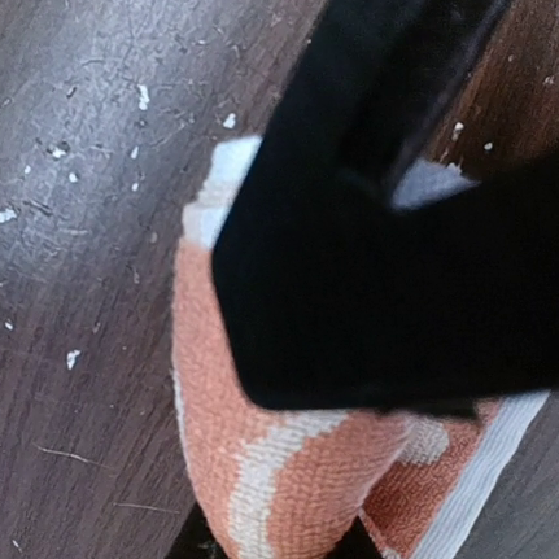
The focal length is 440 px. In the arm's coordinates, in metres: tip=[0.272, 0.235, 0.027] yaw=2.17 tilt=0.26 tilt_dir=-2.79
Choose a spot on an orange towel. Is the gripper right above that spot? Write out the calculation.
Orange towel: pixel (282, 481)
Spot straight below the gripper: (269, 441)
Offset right in the image ≈ -0.001 m
Offset up in the image ≈ 0.029 m, after correcting for the viewing angle (in raw pixels, the point is below the landing spot)
Image right, in the arm's axes = (cos(yaw), sin(yaw)) = (cos(2.17), sin(2.17)) = (-0.564, 0.826)
Image up, in the arm's axes = (-sin(yaw), cos(yaw)) = (-0.826, -0.564)
Move = offset right * image right + offset up * image up = -0.001 * (-0.564, 0.826) + 0.029 * (-0.826, -0.564) = (-0.023, -0.017) m
New position = tip + move = (0.272, 0.235) + (-0.023, -0.017) = (0.249, 0.218) m
Length of the move = sqrt((-0.023)^2 + (-0.017)^2) = 0.029 m
Lined up (within 0.02 m)? 0.029 >= 0.02, so no
